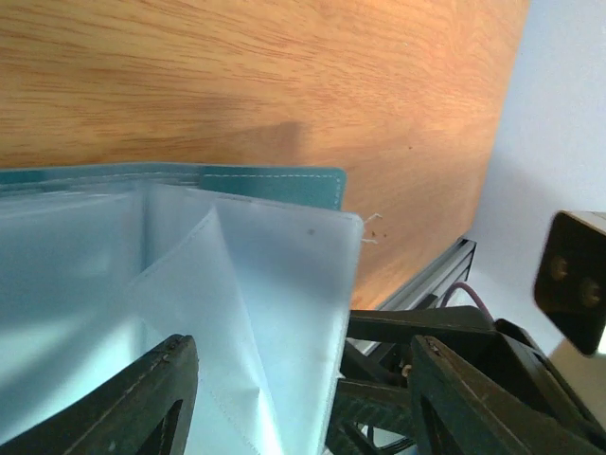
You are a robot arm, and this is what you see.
Give an estimate of the distance between the spot at pixel (297,295) and the spot at pixel (173,405). Report lengths in inches. Answer: 1.6
In terms of distance from the camera, by what margin does the spot at pixel (566,234) exceed the spot at pixel (278,387) in inches? Answer: 0.9
How far is the spot at pixel (52,80) from the spot at pixel (566,234) in inches? Answer: 6.7
Is the spot at pixel (297,295) out past 7 inches from the camera? Write 1 for yes and 0 for no. Answer: 0
When you look at this picture and think about how far things are from the camera, which would you say is nearer, the spot at pixel (52,80) or the spot at pixel (276,391)? Answer: spot at pixel (52,80)
Work out how far the spot at pixel (173,405) is from the camera's viewpoint. Report lengths in inches. Answer: 3.3
How far away does the spot at pixel (475,403) sit from the point where this was shot in inches? Answer: 2.5
